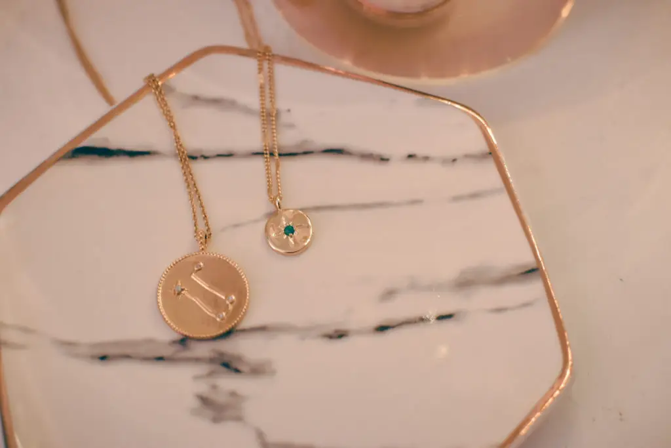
what is distance of the gold necklace seen at <202, 272> to the camera
Report lengths in inches. Answer: 6.4
